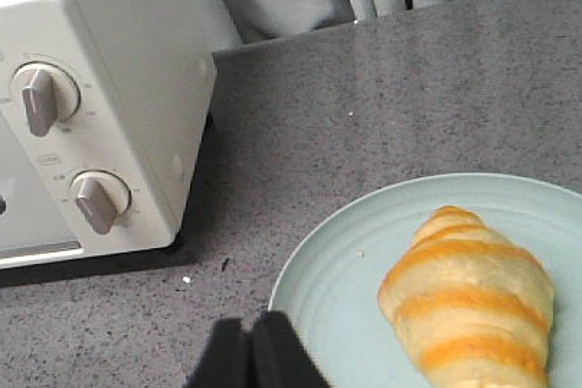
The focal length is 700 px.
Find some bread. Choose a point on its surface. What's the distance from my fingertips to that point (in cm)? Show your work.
Where the fingertips would meet: at (259, 368), depth ≈ 11.7 cm
Bread: at (466, 300), depth ≈ 33.7 cm
Forward = object depth − fingertip depth = 33.7 − 11.7 = 22.0 cm
Right of the fingertips ≈ 10.0 cm
Down from the fingertips ≈ 2.7 cm
Straight-line distance = √(forward² + right² + down²) = √(22.0² + 10.0² + 2.7²) = 24.3 cm
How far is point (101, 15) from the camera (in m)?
0.393
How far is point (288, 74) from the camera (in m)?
0.637
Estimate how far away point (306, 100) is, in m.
0.597
